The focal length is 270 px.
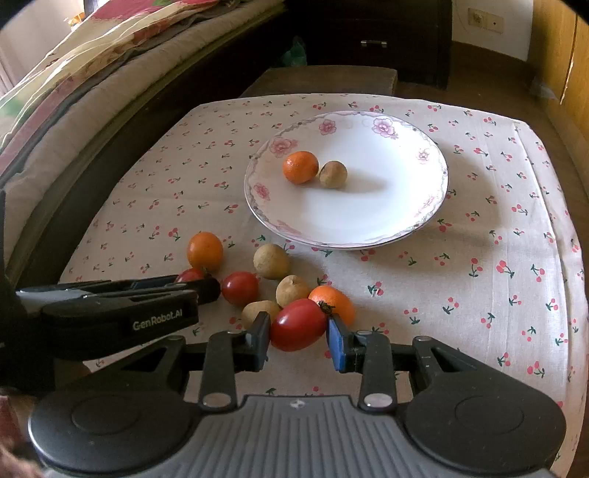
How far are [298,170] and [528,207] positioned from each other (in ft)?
0.785

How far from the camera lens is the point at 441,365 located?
75mm

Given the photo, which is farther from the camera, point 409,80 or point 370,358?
point 409,80

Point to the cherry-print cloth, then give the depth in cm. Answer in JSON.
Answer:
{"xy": [478, 279], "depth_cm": 18.5}

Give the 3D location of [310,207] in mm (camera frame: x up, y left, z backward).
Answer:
(44, -12, -250)

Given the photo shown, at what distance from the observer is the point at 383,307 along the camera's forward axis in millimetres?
194

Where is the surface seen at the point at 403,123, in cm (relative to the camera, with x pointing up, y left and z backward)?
(13.8, -11.1, -24.9)

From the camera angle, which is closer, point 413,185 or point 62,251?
point 413,185

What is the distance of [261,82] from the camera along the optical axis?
46.3cm

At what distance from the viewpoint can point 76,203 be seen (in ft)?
0.983

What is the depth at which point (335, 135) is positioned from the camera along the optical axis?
0.287 m

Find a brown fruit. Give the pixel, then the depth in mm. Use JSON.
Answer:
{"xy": [333, 174], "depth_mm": 239}

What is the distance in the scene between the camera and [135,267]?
263 millimetres

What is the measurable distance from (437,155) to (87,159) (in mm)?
468

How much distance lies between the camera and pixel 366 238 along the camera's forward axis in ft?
0.697

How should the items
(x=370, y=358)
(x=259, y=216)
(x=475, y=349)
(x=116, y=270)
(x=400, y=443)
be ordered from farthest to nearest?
(x=116, y=270), (x=259, y=216), (x=475, y=349), (x=370, y=358), (x=400, y=443)

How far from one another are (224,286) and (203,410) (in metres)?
0.161

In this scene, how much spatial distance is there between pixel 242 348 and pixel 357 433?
2.38 inches

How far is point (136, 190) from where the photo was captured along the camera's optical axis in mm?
332
